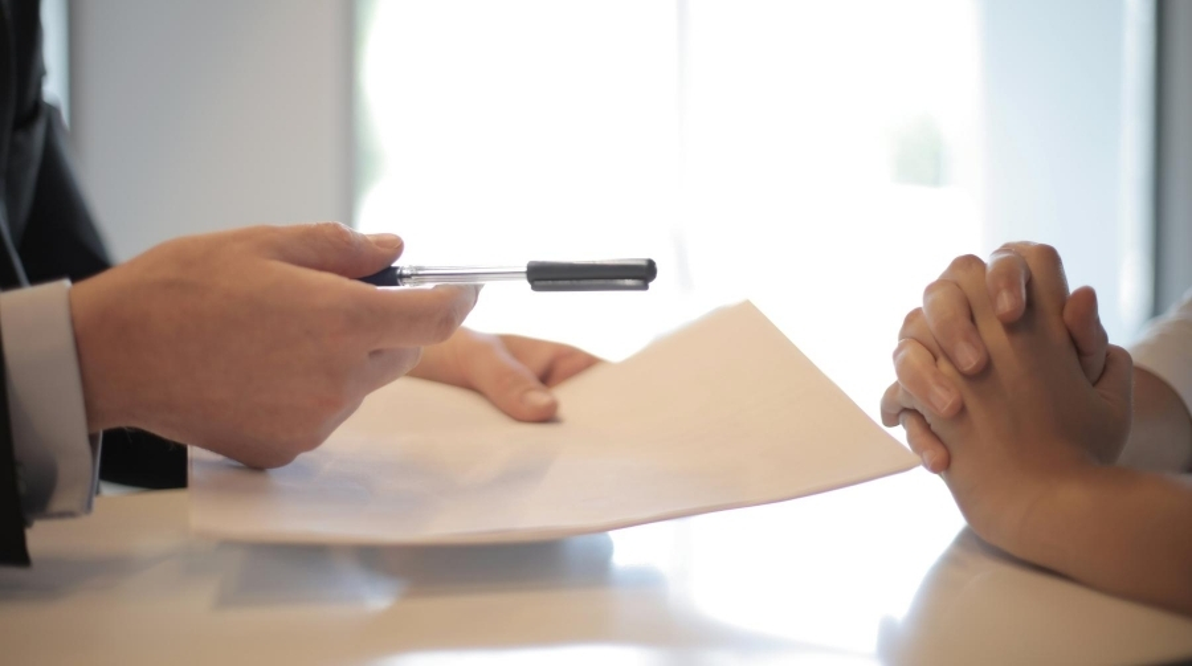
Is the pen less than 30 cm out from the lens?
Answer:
No
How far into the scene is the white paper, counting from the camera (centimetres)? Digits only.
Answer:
45.7
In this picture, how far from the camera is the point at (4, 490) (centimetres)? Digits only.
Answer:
38.8
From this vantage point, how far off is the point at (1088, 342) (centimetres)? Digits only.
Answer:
44.7
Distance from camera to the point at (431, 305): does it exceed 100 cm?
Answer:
No
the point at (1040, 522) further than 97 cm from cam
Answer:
No
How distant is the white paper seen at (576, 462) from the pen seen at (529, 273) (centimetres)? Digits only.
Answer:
8.1
